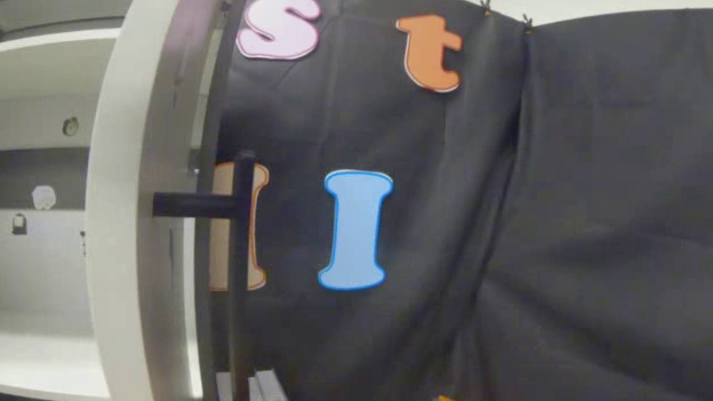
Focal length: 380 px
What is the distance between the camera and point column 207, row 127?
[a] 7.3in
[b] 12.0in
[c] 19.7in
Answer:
b
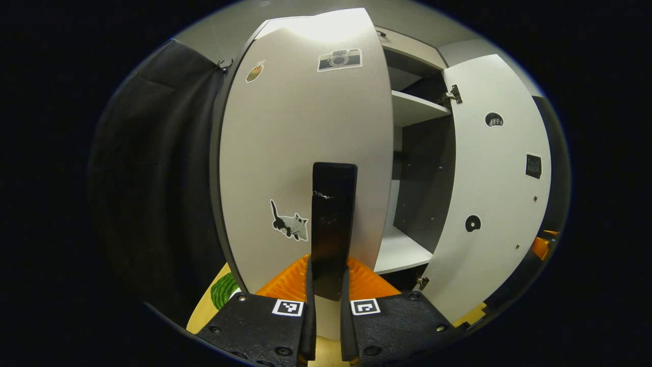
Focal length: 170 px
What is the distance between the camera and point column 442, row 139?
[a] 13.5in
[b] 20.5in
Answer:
a
